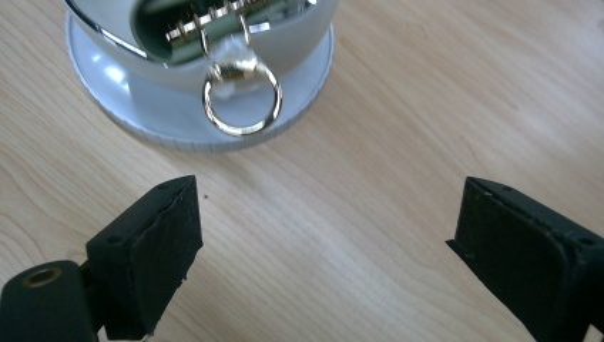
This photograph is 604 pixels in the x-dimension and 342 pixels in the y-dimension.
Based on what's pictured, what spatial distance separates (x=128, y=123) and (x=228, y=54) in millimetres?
87

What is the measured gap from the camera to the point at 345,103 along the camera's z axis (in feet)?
0.720

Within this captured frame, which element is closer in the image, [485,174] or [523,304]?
[523,304]

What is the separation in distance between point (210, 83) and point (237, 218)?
0.272 feet

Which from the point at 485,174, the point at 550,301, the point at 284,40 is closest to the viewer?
the point at 550,301

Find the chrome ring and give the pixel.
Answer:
[240, 100]

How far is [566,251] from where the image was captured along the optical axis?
0.199ft

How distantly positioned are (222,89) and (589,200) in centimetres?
27.3

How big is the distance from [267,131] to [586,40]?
0.306 m

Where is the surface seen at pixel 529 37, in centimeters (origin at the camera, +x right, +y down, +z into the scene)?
(19.8, -11.6, 26.7)

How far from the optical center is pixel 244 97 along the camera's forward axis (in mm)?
192

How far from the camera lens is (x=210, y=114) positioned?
0.149 metres

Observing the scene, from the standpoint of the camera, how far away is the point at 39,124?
7.08 inches

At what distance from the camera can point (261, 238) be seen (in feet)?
0.602

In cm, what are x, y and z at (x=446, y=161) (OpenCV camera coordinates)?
(10.3, -0.6, 22.0)

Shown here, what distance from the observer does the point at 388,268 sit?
19.1cm

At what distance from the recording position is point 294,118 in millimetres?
197

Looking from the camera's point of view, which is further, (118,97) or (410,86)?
(410,86)
